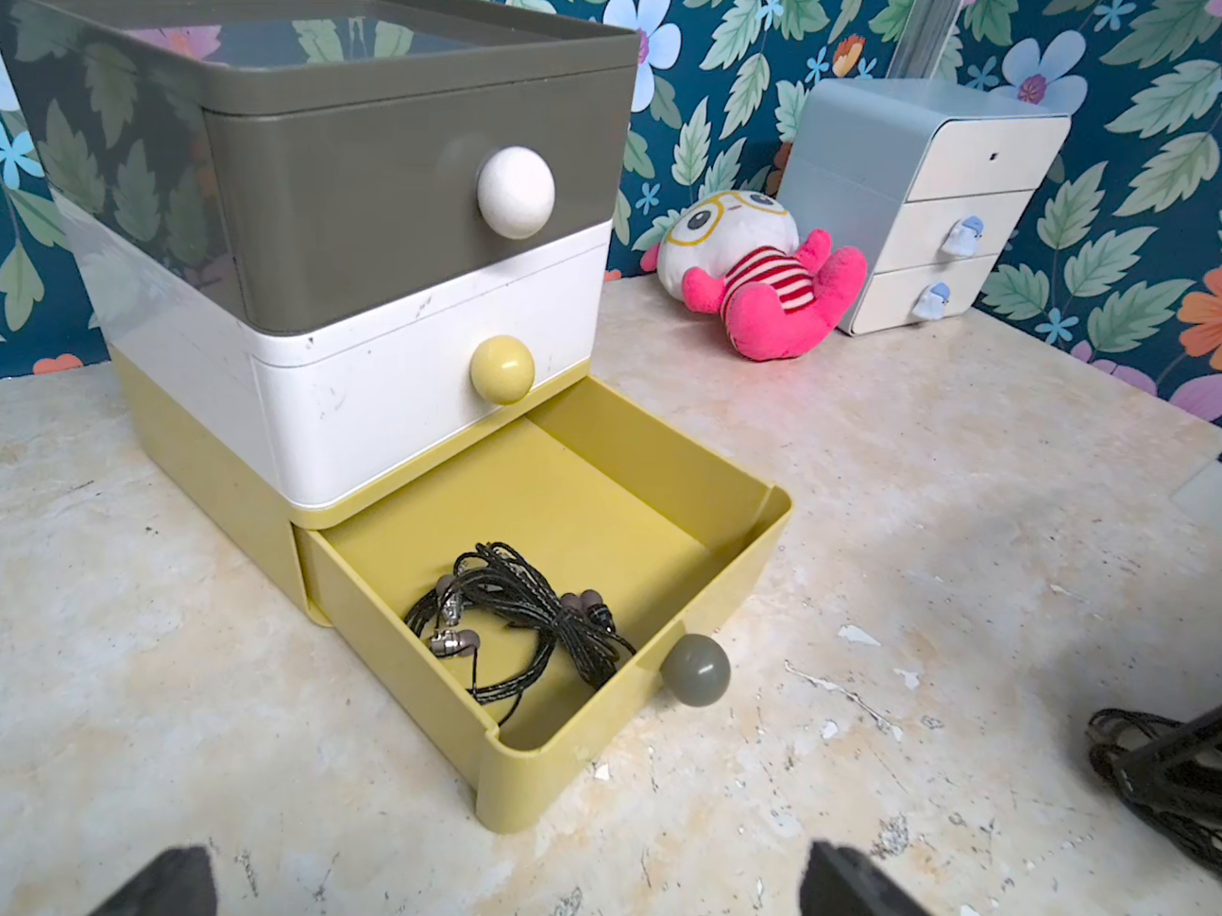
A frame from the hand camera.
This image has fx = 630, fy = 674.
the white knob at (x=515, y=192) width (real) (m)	0.028
